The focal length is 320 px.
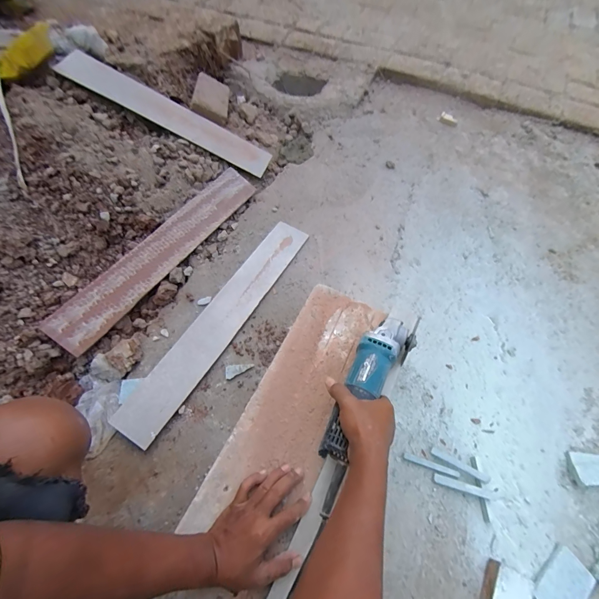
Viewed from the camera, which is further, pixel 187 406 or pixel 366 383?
pixel 187 406

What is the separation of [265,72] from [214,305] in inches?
40.57

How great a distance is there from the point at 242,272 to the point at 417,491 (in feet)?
1.889

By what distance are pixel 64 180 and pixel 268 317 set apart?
576 mm

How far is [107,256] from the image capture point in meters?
0.741

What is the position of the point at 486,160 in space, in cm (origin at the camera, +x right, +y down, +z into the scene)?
(60.1, -44.6, 101.3)

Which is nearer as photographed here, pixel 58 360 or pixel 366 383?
pixel 366 383

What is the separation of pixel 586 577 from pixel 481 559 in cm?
16.2

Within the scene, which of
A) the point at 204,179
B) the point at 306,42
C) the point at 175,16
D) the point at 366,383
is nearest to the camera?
the point at 366,383

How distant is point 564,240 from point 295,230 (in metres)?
0.736

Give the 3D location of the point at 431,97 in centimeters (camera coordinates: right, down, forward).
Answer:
(48.9, -74.6, 116.7)

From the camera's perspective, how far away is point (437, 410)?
630mm

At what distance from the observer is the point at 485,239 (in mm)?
857

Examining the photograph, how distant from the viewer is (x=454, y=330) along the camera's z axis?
0.721 metres

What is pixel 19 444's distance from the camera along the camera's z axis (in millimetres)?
297

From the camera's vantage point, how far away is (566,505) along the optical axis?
558 millimetres

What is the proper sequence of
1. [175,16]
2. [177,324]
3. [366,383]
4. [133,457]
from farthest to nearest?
[175,16] > [177,324] > [133,457] > [366,383]

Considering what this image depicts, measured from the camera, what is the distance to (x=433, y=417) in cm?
62.3

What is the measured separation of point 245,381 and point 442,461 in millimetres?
404

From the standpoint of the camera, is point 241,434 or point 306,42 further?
point 306,42

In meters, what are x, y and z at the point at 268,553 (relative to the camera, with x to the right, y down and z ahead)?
(-0.044, 0.351, 0.436)

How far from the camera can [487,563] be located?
51.1cm

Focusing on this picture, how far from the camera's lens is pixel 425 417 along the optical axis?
2.042 feet
